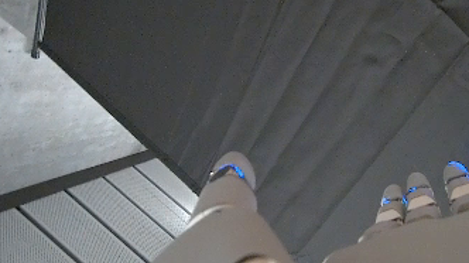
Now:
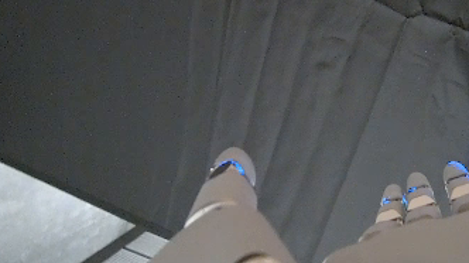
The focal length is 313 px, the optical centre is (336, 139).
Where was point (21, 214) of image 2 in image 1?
[51, 105]
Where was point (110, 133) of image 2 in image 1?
[151, 59]
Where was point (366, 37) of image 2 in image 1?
[424, 46]
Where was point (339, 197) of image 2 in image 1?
[351, 193]
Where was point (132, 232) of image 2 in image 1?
[143, 154]
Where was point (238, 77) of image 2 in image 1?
[285, 44]
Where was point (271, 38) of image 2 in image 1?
[329, 17]
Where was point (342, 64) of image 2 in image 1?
[391, 65]
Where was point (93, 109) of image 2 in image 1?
[141, 31]
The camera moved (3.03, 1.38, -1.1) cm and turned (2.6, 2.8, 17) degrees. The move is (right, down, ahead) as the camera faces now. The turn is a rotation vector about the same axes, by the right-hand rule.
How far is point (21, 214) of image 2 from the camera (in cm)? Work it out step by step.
Match in image 1: (51, 105)
Lens distortion: small, but non-square pixels can throw off triangulation
Estimated depth ≈ 116.3 cm
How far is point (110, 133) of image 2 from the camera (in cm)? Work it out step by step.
Match in image 1: (151, 59)
Lens distortion: small, but non-square pixels can throw off triangulation
Estimated depth ≈ 88.5 cm
